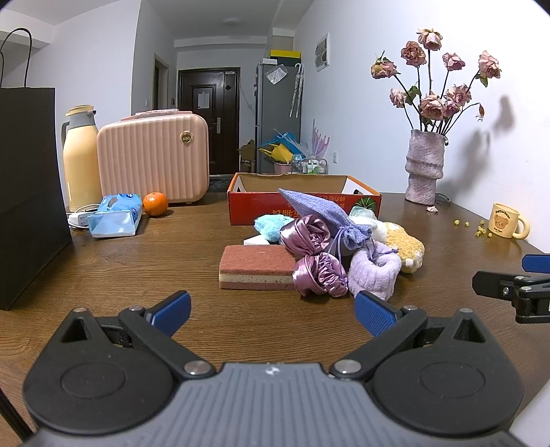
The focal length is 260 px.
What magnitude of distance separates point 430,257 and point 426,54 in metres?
1.001

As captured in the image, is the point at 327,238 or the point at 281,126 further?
the point at 281,126

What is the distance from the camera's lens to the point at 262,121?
117.28 inches

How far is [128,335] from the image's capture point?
0.263 feet

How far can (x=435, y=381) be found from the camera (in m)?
0.046

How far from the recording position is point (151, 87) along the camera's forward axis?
9.167 ft

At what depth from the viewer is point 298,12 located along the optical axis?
2407mm

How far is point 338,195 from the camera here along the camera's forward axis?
0.514 meters

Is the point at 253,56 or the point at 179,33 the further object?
the point at 253,56

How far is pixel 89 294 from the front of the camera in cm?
28.4

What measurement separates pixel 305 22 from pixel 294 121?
1.386 meters

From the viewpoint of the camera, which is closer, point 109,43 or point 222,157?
point 109,43

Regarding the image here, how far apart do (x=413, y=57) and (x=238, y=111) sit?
451.0 centimetres

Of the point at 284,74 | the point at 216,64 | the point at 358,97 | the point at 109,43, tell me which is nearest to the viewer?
the point at 358,97

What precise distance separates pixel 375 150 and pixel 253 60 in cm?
394.8

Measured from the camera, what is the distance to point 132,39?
190.9cm

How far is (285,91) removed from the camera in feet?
9.424

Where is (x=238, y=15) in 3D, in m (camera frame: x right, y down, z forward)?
(-0.507, -3.114, 2.740)

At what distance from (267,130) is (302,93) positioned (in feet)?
2.168

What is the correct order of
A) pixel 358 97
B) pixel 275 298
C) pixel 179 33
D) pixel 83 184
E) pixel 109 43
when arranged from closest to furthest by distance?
1. pixel 275 298
2. pixel 83 184
3. pixel 358 97
4. pixel 109 43
5. pixel 179 33

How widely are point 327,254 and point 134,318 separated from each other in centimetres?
26.7

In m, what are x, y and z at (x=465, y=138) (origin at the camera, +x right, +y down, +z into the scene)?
(0.707, -0.339, 0.707)

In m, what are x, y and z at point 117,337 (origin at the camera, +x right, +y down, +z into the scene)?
(-0.061, 0.042, 0.081)
